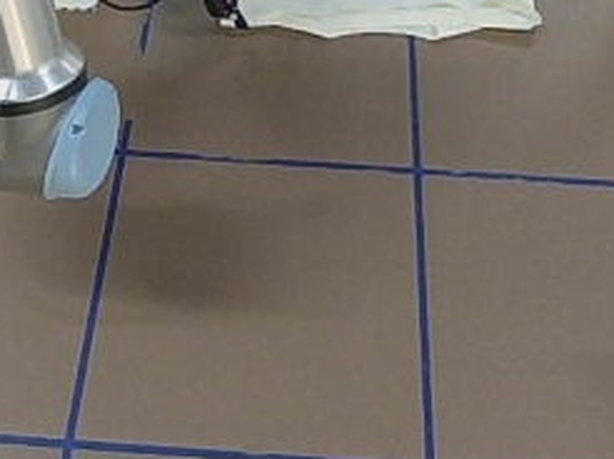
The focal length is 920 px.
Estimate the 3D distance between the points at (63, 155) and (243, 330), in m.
0.368
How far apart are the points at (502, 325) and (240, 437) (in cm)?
34.3
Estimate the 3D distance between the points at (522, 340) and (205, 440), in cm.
39.2
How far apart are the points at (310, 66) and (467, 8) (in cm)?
26.0
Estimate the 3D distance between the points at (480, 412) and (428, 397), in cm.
6.0
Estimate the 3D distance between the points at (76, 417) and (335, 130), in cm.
51.9
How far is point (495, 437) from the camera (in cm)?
102.7
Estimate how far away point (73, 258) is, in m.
1.157
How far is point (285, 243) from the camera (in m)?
1.168
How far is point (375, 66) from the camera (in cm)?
134.7
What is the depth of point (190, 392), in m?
1.056
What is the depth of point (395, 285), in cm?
113.3
